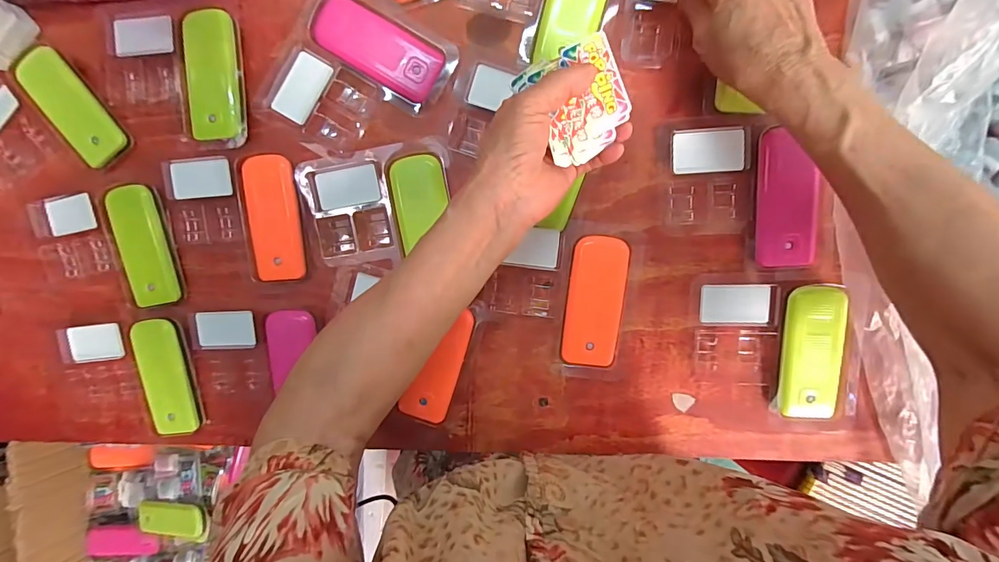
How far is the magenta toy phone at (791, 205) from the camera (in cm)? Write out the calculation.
Opposite edges: (783, 128), (776, 268)
Real size parallel to the image plane ≈ 10.7 cm
Size in pixels = √((783 − 776)² + (268 − 128)²) = 140 px
Focal length ≈ 430 px
Distance = focal length × real size ÷ size in pixels = 430 × 10.7 ÷ 140 = 32.9 cm
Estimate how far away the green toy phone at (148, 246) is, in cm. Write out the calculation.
Opposite edges: (124, 185), (162, 305)
Real size parallel to the image plane ≈ 10.9 cm
Size in pixels = √((162 − 124)² + (305 − 185)²) = 126 px
Distance = focal length × real size ÷ size in pixels = 430 × 10.9 ÷ 126 = 37.2 cm
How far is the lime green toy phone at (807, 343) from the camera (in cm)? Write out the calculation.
Opposite edges: (819, 284), (805, 418)
Real size parallel to the image plane ≈ 10.6 cm
Size in pixels = √((819 − 805)² + (418 − 284)²) = 135 px
Distance = focal length × real size ÷ size in pixels = 430 × 10.6 ÷ 135 = 33.8 cm
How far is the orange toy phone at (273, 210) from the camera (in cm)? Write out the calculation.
Opposite edges: (261, 154), (284, 281)
Real size parallel to the image plane ≈ 10.8 cm
Size in pixels = √((284 − 261)² + (281 − 154)²) = 129 px
Distance = focal length × real size ÷ size in pixels = 430 × 10.8 ÷ 129 = 36.0 cm
